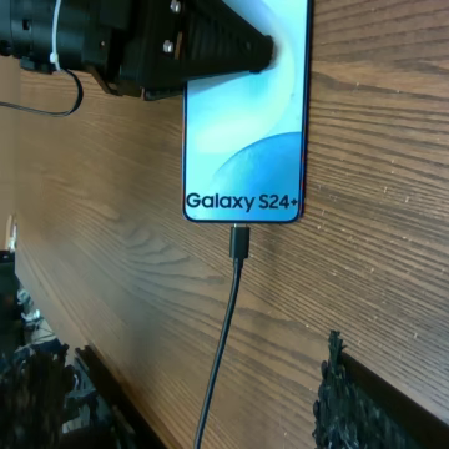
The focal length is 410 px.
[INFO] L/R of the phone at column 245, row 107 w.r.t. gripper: right
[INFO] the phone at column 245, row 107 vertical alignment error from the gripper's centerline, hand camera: up by 3.0 cm
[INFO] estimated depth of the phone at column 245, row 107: 25.8 cm
